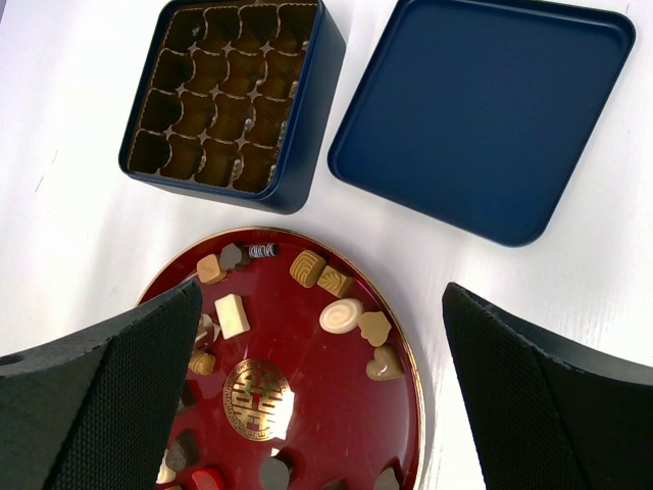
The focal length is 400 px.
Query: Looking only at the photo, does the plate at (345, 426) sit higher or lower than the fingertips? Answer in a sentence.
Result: In the photo, the plate at (345, 426) appears lower than the fingertips.
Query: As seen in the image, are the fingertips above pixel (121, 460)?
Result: Yes.
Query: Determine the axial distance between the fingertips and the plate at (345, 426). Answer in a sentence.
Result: Projected onto the approach axis, the distance from the fingertips to the plate at (345, 426) comes to 0.4 inches.
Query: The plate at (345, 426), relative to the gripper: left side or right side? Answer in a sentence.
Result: Aligning the TCP with the plate at (345, 426) requires a shift to the right.
